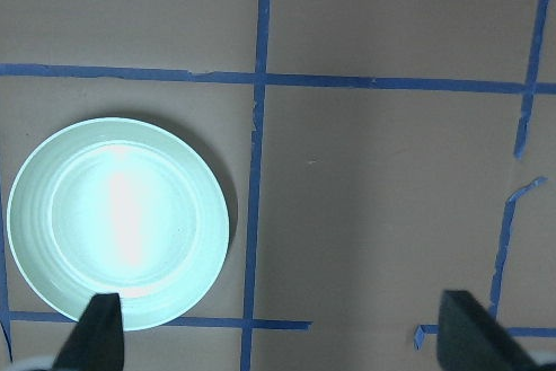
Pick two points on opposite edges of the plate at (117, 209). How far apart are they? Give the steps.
Physical size ≈ 19.5 cm
Opposite edges: (9, 201), (226, 243)
Size in the image = √((226 - 9)² + (243 - 201)²) = 221 px
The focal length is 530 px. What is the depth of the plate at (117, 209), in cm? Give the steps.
Depth = focal length · physical size / size in the image = 530 · 19.5 / 221 = 46.8 cm
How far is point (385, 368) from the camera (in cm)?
53.2
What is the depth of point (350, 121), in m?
0.472
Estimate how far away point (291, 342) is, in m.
0.524
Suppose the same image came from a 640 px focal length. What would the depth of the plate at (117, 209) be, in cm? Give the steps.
Depth = focal length · physical size / size in the image = 640 · 19.5 / 221 = 56.5 cm
